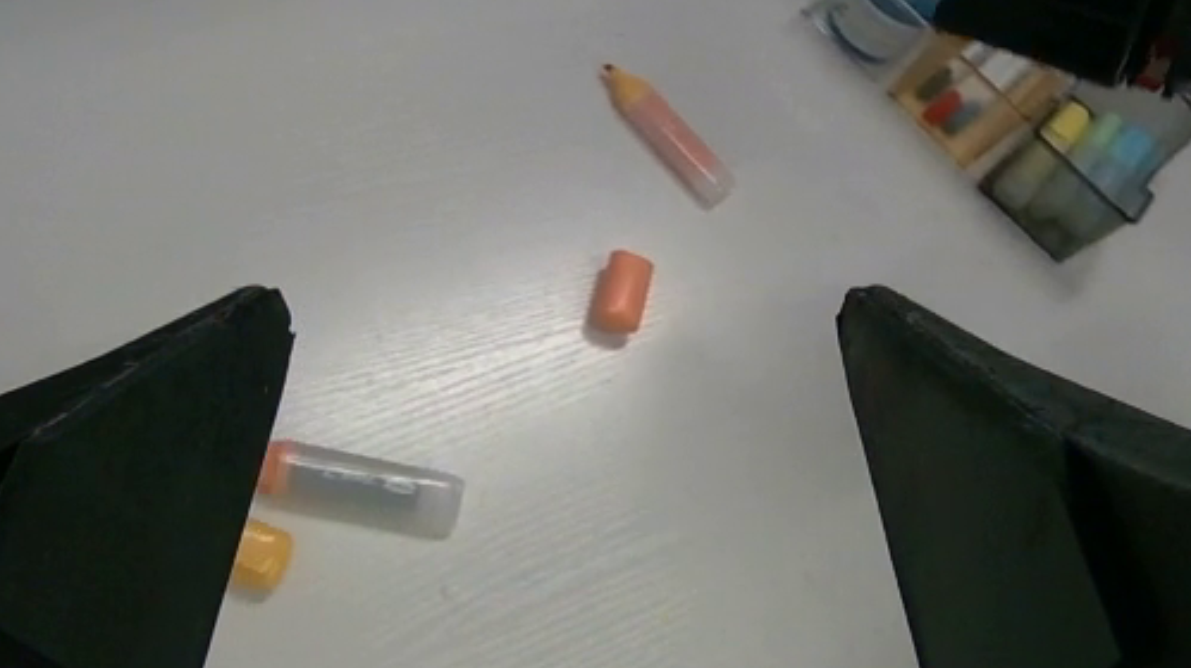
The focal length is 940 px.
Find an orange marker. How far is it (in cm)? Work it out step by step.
Pixel: (669, 134)
Endpoints: (604, 65), (724, 195)
Apparent size = √((724 − 604)² + (195 − 65)²) = 177 px
True size ≈ 10.4 cm
Distance from the camera = focal length × true size ÷ apparent size = 940 × 10.4 ÷ 177 = 55.2 cm
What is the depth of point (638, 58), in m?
0.571
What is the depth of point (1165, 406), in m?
0.564
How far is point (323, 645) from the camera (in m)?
0.363
